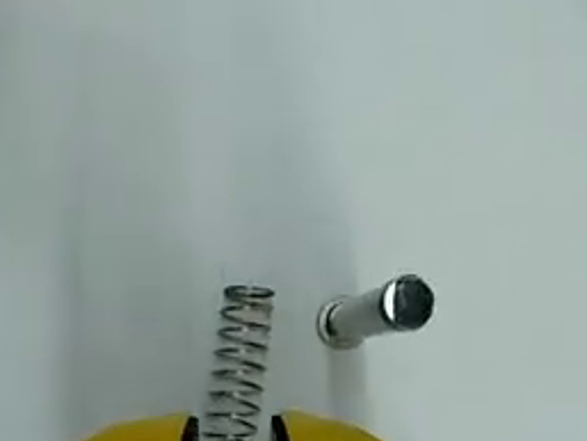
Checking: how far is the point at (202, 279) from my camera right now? ~5.8 in
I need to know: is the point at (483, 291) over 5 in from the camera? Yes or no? Yes
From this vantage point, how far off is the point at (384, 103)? ~7.0 in
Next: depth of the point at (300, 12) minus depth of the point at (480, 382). ~1.4 in
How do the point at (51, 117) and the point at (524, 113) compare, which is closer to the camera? The point at (51, 117)
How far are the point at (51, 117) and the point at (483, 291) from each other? ~6.5 in
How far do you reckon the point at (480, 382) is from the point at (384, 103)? ~4.1 in
